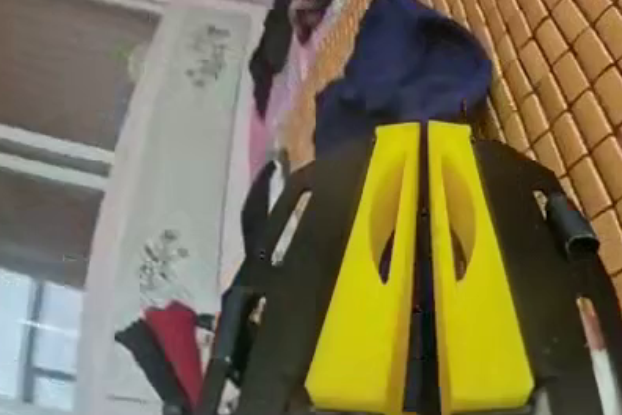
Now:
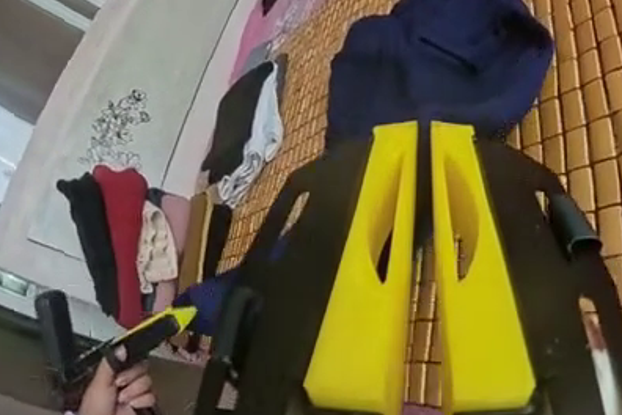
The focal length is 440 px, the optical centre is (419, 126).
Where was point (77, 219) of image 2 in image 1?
[141, 363]
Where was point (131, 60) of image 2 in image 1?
[154, 203]
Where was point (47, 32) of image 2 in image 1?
[73, 201]
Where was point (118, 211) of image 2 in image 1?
[174, 344]
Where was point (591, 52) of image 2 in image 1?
[503, 37]
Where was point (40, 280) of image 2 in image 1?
out of view
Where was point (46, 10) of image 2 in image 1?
[65, 181]
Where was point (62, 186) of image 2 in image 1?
[119, 337]
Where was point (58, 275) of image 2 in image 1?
out of view
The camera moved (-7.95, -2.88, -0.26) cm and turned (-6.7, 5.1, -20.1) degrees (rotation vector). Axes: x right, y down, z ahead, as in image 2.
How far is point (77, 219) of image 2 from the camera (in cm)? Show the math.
Match in image 1: (141, 363)
Lens distortion: too large to triangulate
Estimated depth: about 70.9 cm
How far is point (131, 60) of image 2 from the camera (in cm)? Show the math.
Match in image 1: (154, 203)
Lens distortion: too large to triangulate
Estimated depth: about 118.0 cm
